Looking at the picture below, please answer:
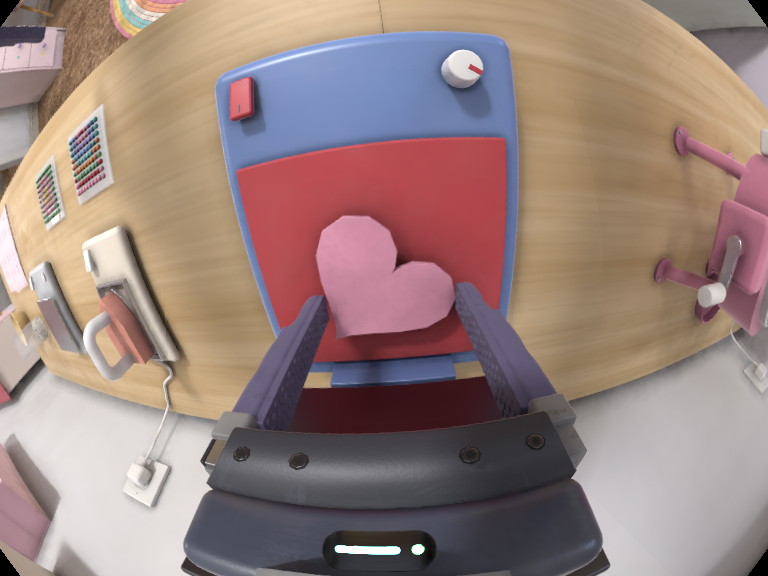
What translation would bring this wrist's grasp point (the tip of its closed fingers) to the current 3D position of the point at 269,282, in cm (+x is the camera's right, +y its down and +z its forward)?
(-8.6, -1.2, 2.1)

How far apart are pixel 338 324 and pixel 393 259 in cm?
5.6

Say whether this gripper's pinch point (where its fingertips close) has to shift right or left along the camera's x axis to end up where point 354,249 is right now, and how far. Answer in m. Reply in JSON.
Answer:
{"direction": "left", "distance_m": 0.020}

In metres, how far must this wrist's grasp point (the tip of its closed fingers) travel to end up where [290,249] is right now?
0.075

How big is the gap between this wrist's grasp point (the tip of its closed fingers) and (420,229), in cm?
4.8

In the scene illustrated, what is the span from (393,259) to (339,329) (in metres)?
0.058

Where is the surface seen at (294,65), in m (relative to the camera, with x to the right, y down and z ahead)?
(-0.054, -0.134, 0.125)

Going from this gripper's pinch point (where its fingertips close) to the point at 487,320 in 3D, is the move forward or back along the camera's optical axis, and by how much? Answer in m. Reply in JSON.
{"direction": "back", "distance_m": 0.050}

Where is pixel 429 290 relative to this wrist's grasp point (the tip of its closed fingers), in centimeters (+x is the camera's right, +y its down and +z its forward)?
(2.2, -0.7, -0.7)

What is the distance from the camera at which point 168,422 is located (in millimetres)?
380

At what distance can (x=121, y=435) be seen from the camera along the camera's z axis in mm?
330

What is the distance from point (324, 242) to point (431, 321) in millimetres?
80

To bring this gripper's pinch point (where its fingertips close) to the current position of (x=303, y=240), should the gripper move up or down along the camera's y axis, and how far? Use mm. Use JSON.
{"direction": "up", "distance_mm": 39}

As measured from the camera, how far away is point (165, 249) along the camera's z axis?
0.770 feet

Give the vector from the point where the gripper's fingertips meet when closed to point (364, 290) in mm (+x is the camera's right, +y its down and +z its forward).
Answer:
(-15, -7, -6)

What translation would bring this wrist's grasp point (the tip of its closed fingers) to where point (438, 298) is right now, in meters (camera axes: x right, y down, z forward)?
(0.028, -0.002, -0.004)

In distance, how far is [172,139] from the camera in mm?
182

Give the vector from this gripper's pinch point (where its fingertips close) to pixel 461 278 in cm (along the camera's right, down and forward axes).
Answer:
(4.9, -1.5, 1.7)

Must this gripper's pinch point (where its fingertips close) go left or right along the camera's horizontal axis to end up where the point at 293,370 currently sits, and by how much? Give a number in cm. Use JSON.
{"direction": "left", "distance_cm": 4.1}

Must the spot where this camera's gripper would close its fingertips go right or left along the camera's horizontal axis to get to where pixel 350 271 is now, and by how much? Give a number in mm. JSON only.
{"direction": "left", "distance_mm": 23}
